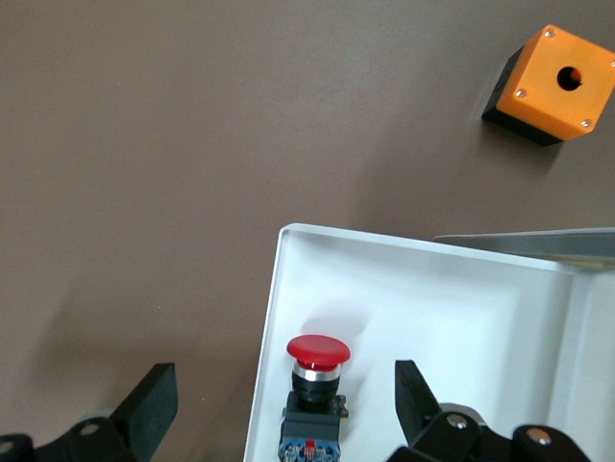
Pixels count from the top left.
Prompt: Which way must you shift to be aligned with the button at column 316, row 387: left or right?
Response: The button at column 316, row 387? right.

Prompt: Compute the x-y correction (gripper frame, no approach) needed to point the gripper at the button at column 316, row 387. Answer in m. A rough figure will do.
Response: Go 0.02 m right and 0.04 m down.

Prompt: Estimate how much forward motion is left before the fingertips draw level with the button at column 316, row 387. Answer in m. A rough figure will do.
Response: Roughly 0.05 m.

